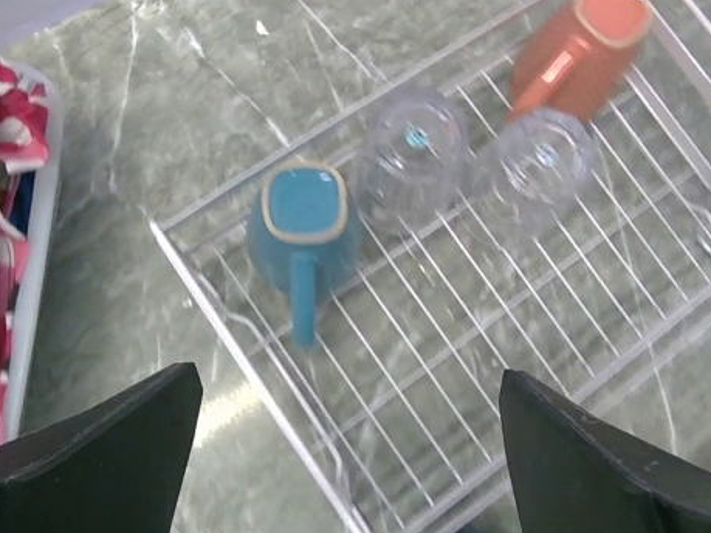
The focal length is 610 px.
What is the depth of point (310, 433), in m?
0.483
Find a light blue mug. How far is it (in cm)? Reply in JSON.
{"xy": [304, 223], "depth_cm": 35.7}
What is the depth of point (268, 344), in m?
0.491
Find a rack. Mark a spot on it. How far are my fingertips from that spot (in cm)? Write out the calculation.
Where the fingertips would meet: pixel (348, 381), depth ≈ 14.9 cm
Rack: pixel (693, 213), depth ≈ 54.9 cm
Forward = object depth − fingertip depth = 54.9 − 14.9 = 40.0 cm
Right of the fingertips ≈ 29.8 cm
Down from the fingertips ≈ -10.5 cm
Distance = √(forward² + right² + down²) = √(40.0² + 29.8² + (-10.5)²) = 51.0 cm
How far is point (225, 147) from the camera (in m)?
0.516
